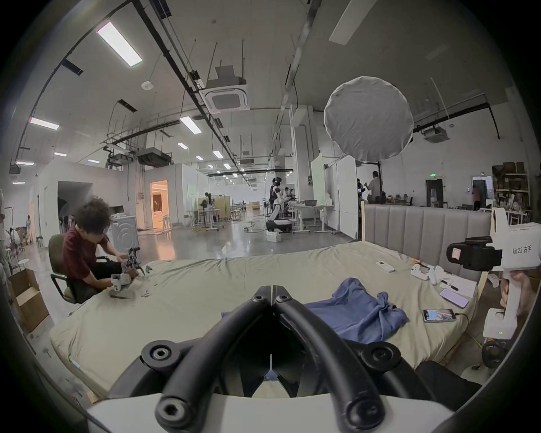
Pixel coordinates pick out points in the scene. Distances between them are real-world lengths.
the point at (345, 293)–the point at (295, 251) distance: 2.2 m.
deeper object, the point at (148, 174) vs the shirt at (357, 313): The point at (148, 174).
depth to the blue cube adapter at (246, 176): Not in the image.
